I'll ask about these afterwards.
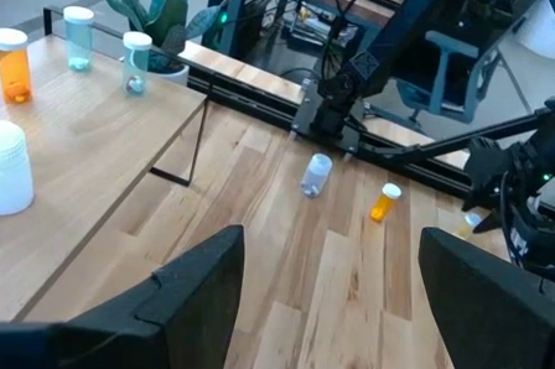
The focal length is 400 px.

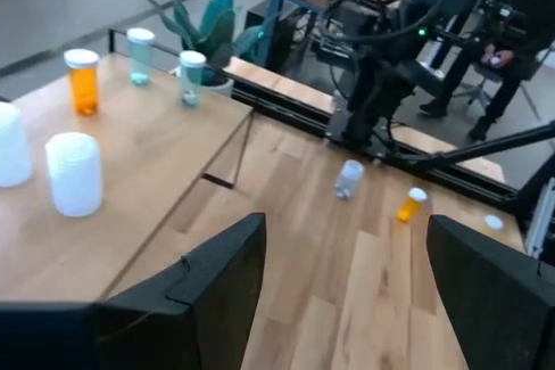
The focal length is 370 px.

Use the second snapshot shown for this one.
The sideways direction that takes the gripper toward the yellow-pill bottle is left.
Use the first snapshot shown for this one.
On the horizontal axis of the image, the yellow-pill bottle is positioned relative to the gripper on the left.
